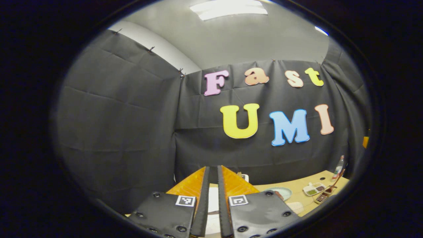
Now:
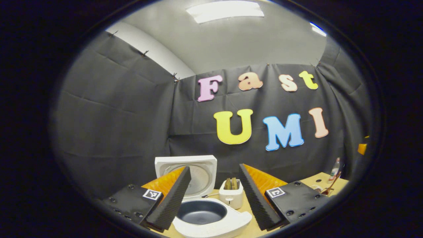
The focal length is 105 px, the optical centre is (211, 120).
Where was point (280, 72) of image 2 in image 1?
[286, 68]
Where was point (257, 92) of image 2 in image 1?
[264, 87]
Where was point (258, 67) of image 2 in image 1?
[264, 63]
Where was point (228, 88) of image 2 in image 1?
[234, 82]
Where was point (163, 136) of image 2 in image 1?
[169, 129]
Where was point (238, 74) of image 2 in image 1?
[244, 69]
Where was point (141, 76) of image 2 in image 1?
[147, 71]
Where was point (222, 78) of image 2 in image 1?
[229, 73]
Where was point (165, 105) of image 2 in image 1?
[172, 99]
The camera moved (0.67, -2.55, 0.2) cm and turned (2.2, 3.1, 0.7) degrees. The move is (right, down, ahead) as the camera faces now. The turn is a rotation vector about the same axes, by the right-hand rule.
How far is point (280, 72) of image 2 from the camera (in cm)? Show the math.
In image 1: (286, 68)
Lens distortion: too large to triangulate
Depth by eye ≈ 86.5 cm
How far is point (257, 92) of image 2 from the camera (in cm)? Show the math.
In image 1: (264, 87)
Lens distortion: too large to triangulate
Depth by eye ≈ 92.2 cm
